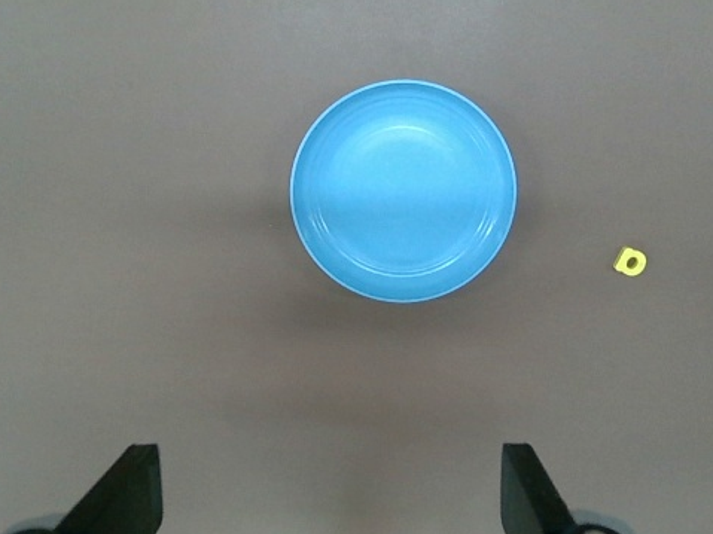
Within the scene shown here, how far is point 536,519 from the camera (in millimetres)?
118

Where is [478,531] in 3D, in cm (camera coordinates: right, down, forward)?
(13.1, 28.2, 62.4)

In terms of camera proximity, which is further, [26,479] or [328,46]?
[26,479]

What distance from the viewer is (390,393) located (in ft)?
1.904

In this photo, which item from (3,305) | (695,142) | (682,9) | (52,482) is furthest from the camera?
(52,482)

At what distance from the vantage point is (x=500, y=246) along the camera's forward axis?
50.4 cm

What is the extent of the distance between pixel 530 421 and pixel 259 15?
462 mm

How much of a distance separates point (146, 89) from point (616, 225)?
1.449ft

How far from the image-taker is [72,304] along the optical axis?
571 mm

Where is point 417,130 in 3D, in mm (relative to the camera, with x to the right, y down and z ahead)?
(54, -121, 501)

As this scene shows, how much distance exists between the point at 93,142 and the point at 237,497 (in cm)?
39.1

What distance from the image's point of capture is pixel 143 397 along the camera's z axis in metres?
0.597

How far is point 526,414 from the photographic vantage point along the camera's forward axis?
580 mm

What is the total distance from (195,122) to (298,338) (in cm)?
22.4

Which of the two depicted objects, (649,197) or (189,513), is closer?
(649,197)

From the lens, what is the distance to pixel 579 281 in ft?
1.768

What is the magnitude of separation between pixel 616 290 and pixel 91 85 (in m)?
0.517

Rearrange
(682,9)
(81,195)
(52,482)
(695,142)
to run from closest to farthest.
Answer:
(682,9) < (695,142) < (81,195) < (52,482)

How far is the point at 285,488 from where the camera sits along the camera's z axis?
0.621 m

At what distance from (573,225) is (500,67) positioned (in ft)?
0.518

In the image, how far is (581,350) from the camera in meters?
0.558

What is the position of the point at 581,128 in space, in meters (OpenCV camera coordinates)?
(0.198, -0.122, 0.498)

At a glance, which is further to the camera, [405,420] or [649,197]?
[405,420]
